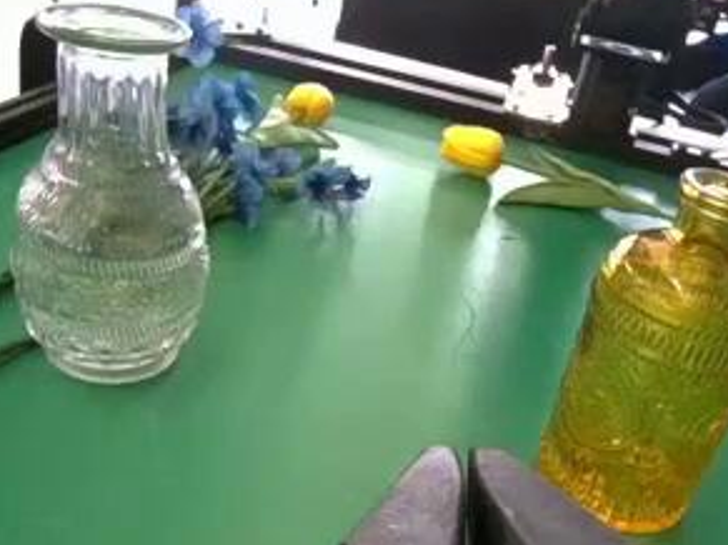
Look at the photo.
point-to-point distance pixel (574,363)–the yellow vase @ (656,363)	39 mm
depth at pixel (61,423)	294 mm
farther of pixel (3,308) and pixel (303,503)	pixel (3,308)
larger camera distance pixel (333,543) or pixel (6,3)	pixel (6,3)
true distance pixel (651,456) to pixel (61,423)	213 mm
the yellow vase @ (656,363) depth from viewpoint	267 mm
